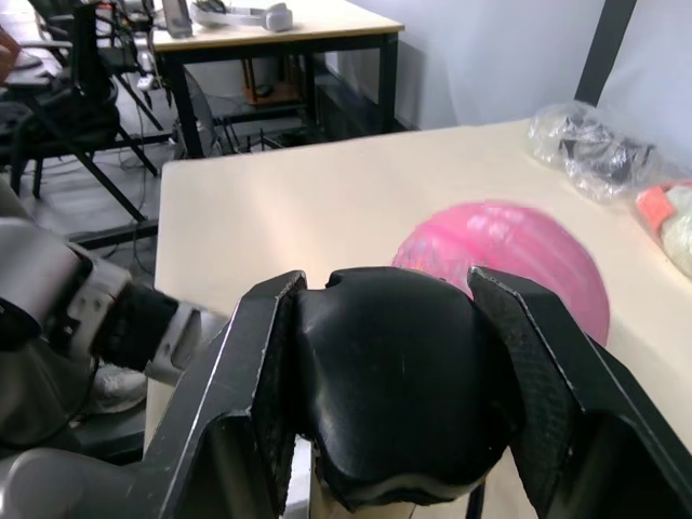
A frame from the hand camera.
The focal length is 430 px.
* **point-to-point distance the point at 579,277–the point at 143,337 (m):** 0.298
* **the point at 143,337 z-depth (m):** 0.292
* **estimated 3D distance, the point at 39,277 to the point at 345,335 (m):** 0.279
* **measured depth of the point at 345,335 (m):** 0.074
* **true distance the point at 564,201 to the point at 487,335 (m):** 0.617
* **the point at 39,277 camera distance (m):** 0.271
